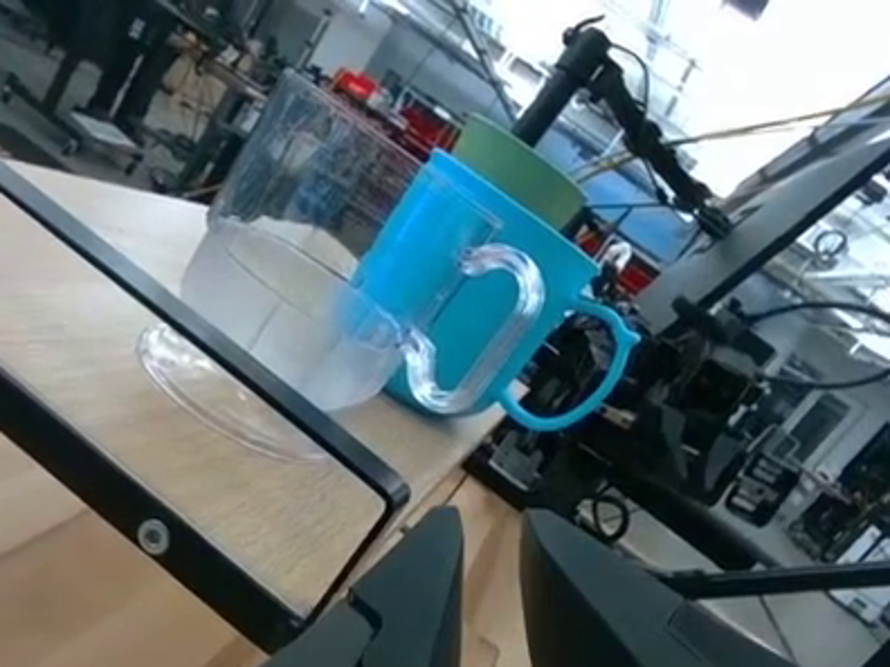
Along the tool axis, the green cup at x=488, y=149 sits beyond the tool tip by thirty-two centimetres.
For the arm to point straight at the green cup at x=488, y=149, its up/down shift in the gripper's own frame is six centimetres up.
